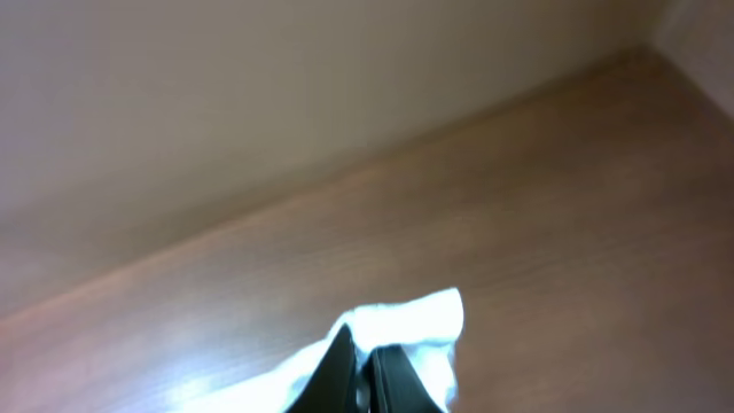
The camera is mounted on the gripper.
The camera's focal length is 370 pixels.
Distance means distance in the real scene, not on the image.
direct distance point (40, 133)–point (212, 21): 233mm.
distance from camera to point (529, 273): 455mm.
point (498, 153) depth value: 540mm.
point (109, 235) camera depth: 580mm.
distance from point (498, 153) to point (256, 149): 344mm.
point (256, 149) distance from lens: 507mm.
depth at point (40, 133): 397mm.
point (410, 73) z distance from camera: 469mm.
